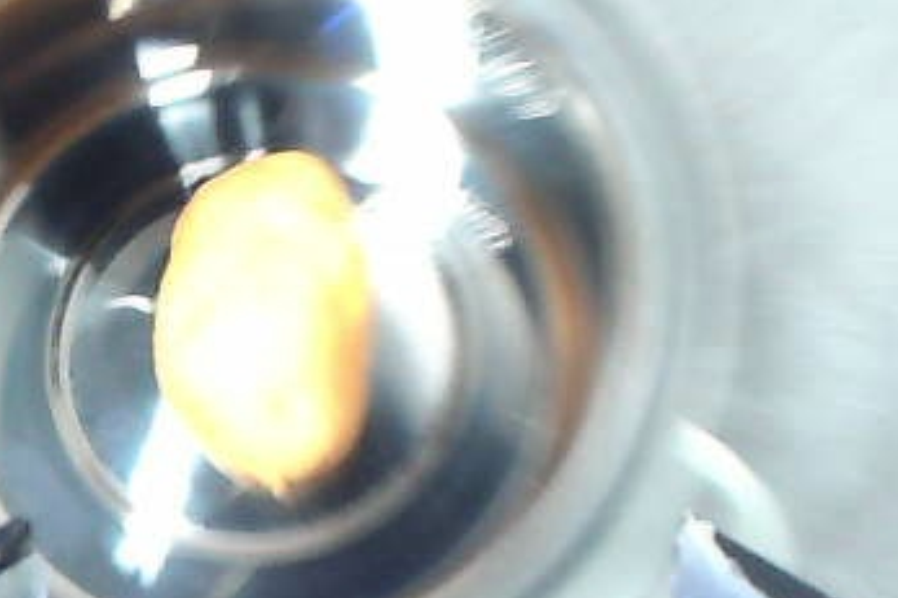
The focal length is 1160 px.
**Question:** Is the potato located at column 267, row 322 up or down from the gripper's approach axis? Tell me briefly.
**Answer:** The gripper should go down.

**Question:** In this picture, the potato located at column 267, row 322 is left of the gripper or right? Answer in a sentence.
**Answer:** Relative to the end effector, the potato located at column 267, row 322 falls on the left.

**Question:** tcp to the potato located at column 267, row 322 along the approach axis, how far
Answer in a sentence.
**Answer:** The forward offset of the potato located at column 267, row 322 from the gripper's fingertips along the tool axis is 6.7 inches.

